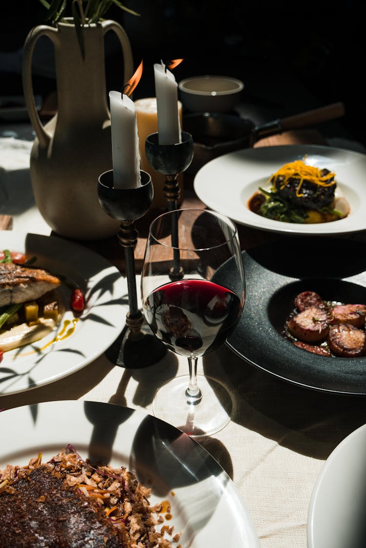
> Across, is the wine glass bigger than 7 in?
No
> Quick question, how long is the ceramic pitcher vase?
About 10.2 in
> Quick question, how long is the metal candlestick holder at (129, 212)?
About 8.2 in
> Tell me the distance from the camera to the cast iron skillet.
About 47.6 in
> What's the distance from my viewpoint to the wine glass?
About 27.7 in
